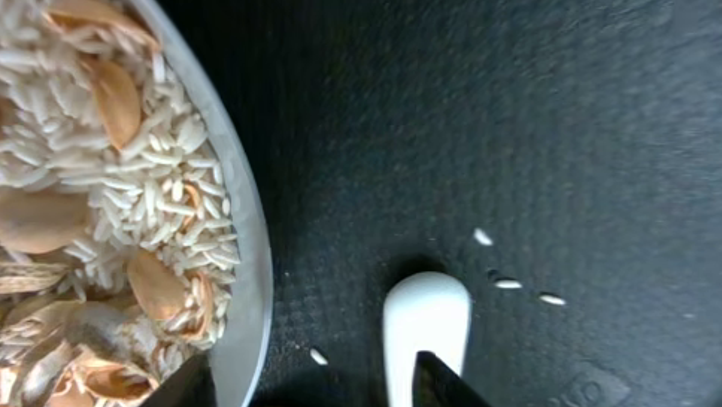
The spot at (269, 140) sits 4.2 inches from the camera.
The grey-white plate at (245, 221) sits 4.0 inches from the camera.
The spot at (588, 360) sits 5.9 inches from the camera.
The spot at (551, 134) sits 4.5 inches from the camera.
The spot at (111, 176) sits 3.5 inches from the camera.
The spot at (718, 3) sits 4.2 inches from the camera.
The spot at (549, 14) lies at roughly 4.0 inches from the camera.
